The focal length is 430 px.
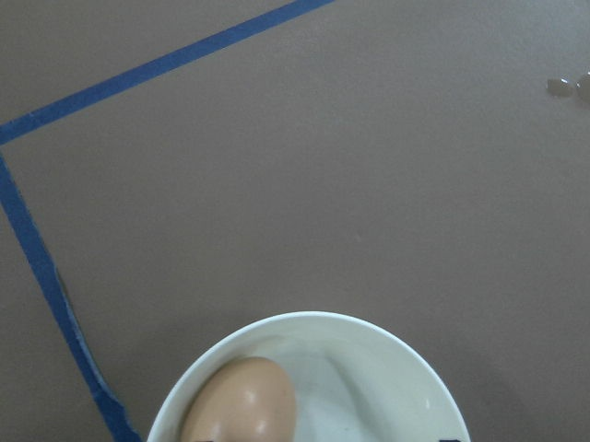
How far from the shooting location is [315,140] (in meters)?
0.24

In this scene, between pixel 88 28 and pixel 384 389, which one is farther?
pixel 88 28

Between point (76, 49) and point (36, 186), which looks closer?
point (36, 186)

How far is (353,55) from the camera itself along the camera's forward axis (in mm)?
255

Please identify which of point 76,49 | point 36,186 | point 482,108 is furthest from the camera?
point 482,108

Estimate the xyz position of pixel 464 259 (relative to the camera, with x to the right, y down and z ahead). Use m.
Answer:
(0.091, 0.019, 0.230)

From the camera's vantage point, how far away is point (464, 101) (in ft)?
0.84

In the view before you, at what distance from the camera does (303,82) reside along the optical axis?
0.808 ft

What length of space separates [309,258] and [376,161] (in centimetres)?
6.7

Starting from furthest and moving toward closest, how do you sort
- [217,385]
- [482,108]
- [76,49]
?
[482,108] > [76,49] > [217,385]

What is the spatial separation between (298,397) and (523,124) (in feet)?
0.67

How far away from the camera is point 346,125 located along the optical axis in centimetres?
24.2

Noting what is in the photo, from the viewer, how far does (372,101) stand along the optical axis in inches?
9.78

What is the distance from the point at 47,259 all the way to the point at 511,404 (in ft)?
0.78

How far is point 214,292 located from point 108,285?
5.0cm

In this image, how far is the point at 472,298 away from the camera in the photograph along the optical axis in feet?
0.74

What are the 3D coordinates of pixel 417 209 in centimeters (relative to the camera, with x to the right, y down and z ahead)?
(6.7, -0.8, 23.5)

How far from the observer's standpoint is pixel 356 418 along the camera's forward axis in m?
0.20

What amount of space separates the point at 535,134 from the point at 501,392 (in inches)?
5.88

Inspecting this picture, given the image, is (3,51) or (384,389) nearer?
(384,389)

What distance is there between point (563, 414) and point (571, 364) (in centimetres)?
2.6

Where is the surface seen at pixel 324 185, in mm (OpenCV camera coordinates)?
(15, -21, 232)

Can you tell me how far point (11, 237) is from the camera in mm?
207
